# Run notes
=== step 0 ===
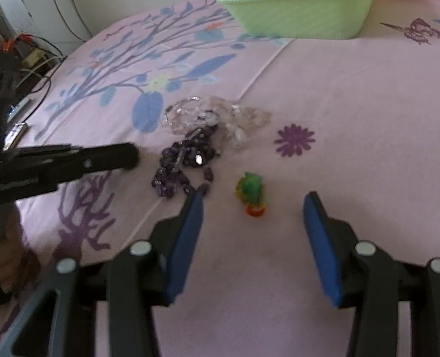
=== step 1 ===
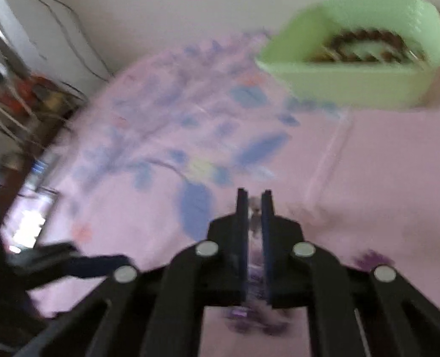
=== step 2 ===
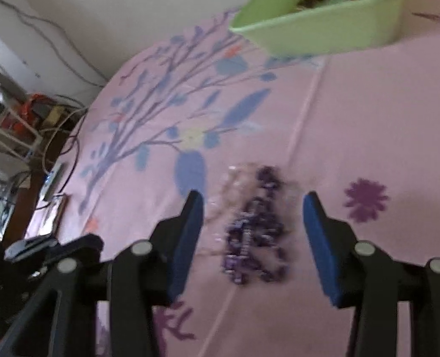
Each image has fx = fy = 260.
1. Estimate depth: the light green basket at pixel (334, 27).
I'd say 6.4in.
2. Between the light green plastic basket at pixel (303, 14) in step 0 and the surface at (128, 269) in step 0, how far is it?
roughly 9.4in
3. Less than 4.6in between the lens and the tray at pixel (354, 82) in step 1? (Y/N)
N
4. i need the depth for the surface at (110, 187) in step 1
12.4in or so.
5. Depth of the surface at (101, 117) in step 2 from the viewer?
Around 19.6in.
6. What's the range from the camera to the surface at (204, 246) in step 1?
The surface at (204, 246) in step 1 sits about 3.4in away.
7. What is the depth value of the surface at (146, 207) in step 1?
It's roughly 10.2in from the lens.
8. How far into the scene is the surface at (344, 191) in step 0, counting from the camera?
4.8in or so.
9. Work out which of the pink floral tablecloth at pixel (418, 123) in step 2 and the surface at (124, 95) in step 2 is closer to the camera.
The nearer one is the pink floral tablecloth at pixel (418, 123) in step 2.
